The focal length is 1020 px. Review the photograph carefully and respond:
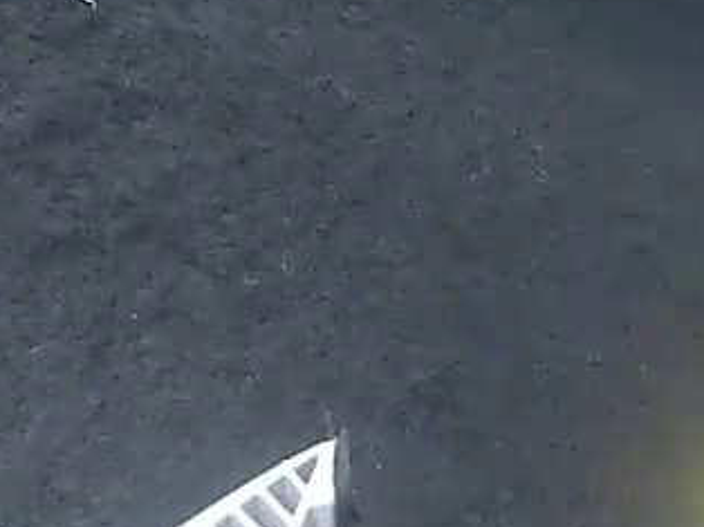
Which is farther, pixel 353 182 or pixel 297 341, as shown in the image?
pixel 353 182

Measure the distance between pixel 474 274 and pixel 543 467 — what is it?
4.8cm

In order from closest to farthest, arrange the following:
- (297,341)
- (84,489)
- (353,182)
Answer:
(84,489)
(297,341)
(353,182)

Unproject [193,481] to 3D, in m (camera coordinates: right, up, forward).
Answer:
(-0.029, -0.041, 0.193)

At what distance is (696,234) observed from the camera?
260 millimetres

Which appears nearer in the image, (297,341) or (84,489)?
(84,489)

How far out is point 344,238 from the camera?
0.759 feet

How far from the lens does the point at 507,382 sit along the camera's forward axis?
0.222 meters

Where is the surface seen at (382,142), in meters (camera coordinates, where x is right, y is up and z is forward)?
(0.007, 0.030, 0.250)

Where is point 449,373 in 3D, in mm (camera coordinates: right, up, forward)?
(21, -24, 219)

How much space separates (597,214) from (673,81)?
6.2 cm

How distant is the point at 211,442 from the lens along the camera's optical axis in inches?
7.80

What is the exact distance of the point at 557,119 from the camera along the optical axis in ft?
0.886

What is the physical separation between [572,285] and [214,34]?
0.350 ft

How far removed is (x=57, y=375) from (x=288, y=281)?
5.1cm

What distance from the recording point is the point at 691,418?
0.230 meters

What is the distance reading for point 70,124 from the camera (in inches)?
9.05

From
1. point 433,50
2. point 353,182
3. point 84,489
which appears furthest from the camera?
point 433,50

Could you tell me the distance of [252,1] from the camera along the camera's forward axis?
26.4 centimetres

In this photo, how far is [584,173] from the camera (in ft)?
0.858

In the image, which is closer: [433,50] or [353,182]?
[353,182]

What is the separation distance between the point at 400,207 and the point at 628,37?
4.12 inches
